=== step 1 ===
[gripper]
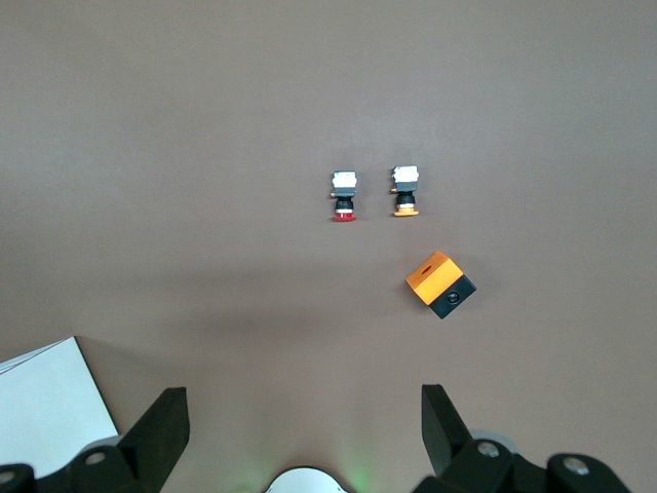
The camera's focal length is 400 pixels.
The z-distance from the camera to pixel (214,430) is 71.7 cm.
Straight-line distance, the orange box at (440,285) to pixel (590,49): 43.1 cm.
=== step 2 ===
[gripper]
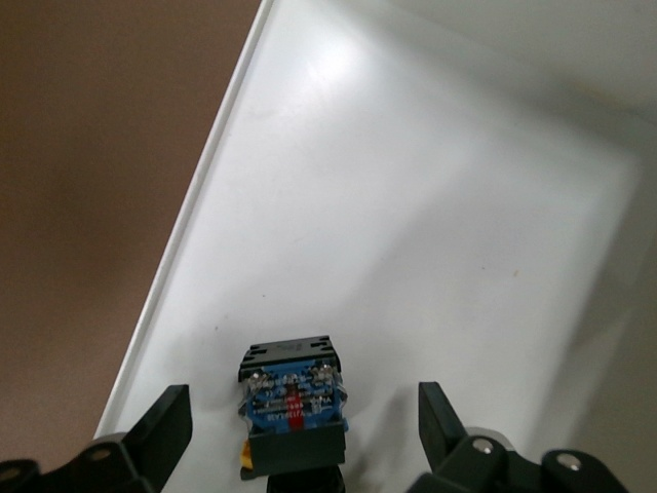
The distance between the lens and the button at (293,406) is 13.3 cm.
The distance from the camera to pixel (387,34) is 15.5 cm.
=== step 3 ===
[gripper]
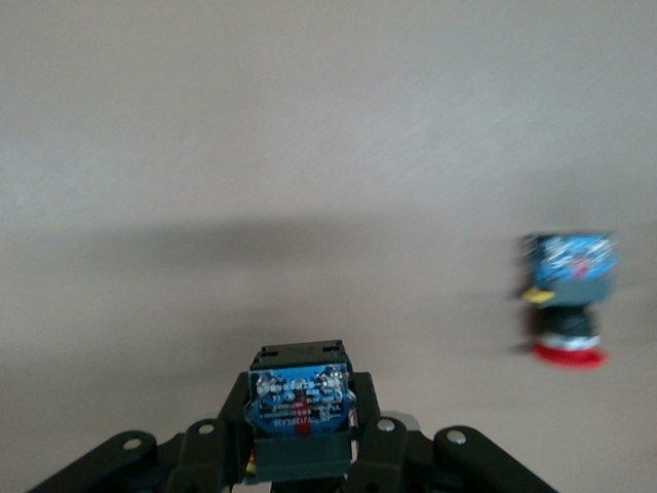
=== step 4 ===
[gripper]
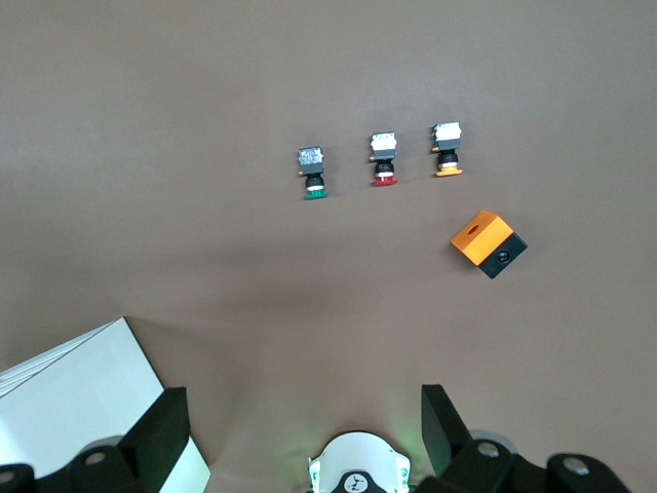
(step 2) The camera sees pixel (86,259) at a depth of 20.0 cm.
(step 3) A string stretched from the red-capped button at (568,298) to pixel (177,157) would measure 24.4 cm.
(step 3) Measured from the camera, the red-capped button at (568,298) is 21.9 cm away.
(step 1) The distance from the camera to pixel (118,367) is 70.0 cm.
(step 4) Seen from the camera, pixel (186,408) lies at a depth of 15.5 cm.
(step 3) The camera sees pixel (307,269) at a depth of 25.3 cm.
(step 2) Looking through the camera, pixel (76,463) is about 10.1 cm away.
